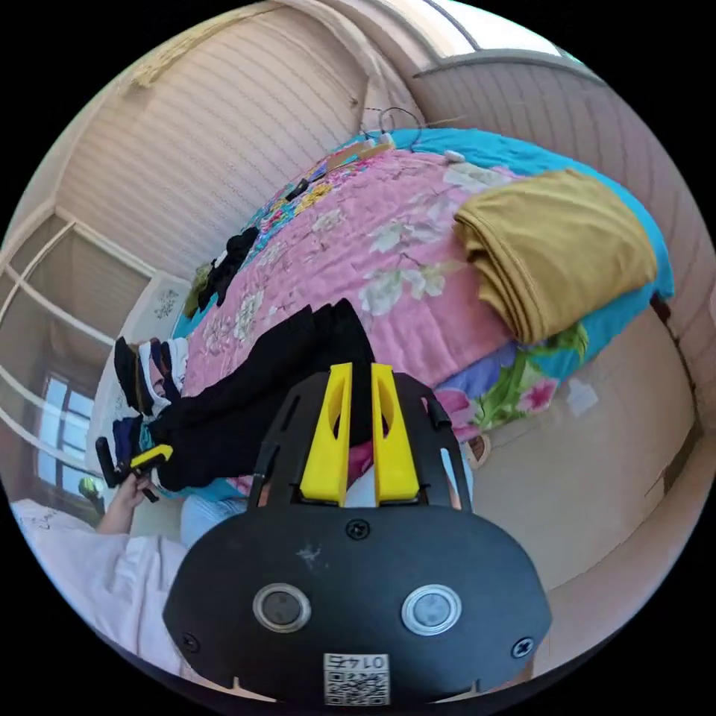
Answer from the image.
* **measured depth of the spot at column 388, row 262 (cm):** 31
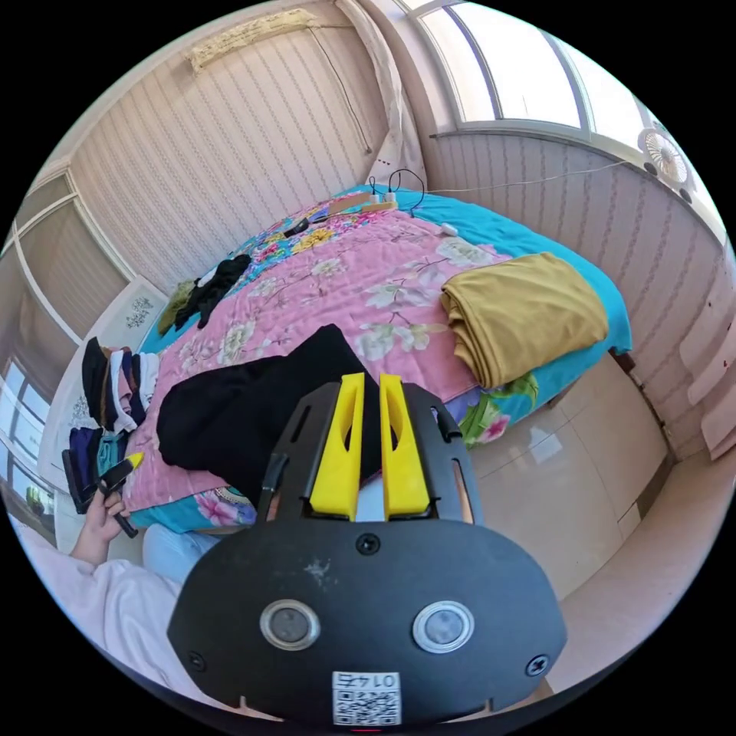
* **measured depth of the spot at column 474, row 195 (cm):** 108
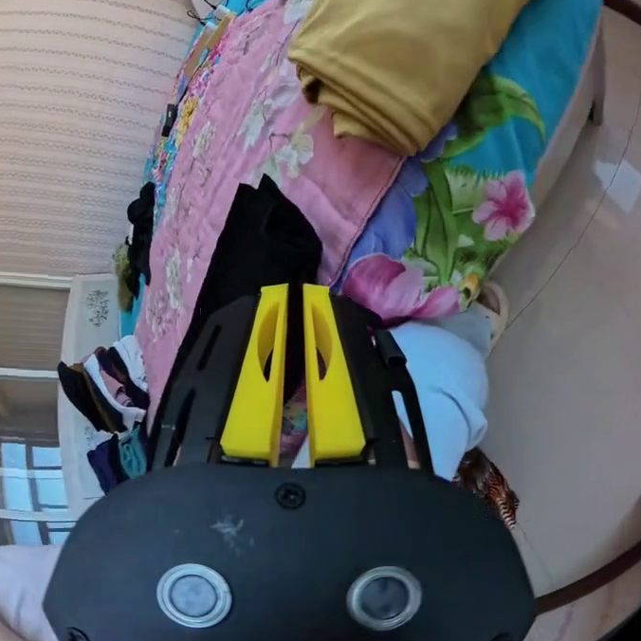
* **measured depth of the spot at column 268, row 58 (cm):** 29
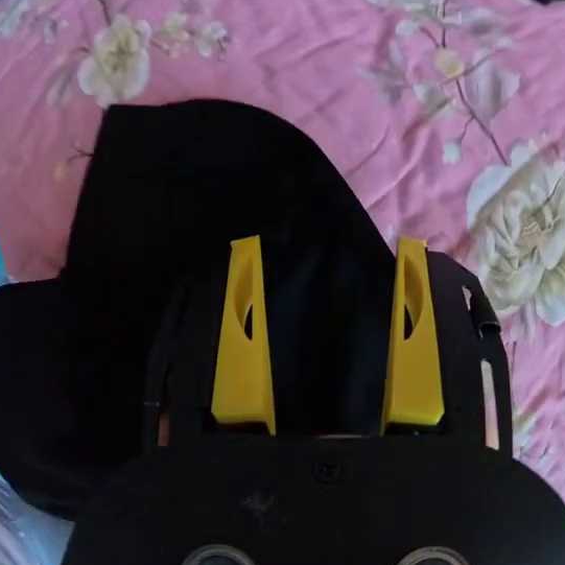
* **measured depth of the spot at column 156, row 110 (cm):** 19
